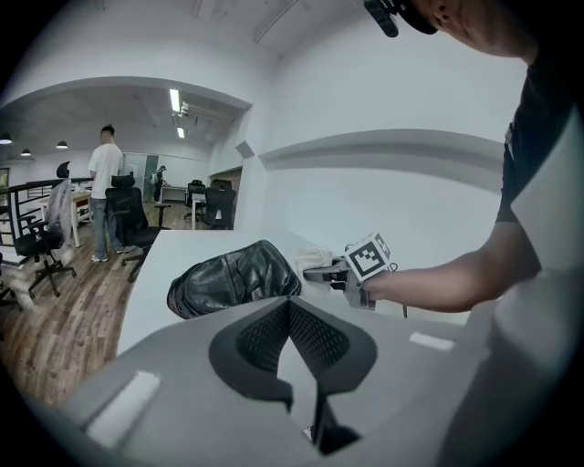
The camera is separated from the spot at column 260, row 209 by 1744 mm.
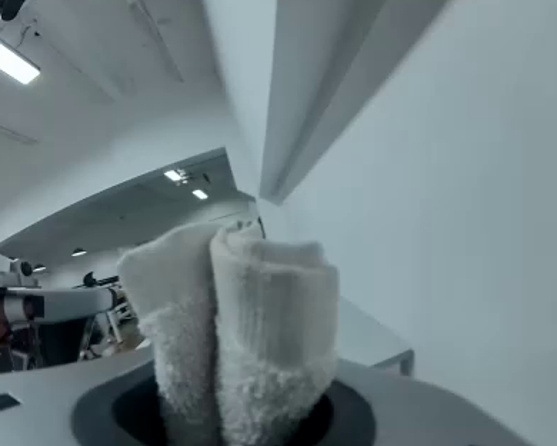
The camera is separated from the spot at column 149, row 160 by 2154 mm.
